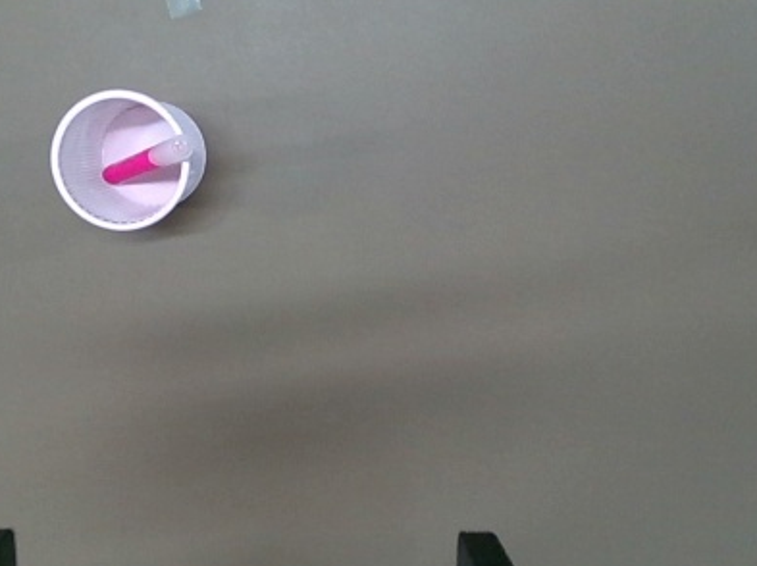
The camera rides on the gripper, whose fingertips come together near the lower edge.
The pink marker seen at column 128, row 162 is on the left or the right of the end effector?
Left
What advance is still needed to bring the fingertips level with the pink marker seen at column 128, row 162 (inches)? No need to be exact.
Roughly 15in
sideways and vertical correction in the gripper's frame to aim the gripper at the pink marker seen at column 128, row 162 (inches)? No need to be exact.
4in left / 4in up
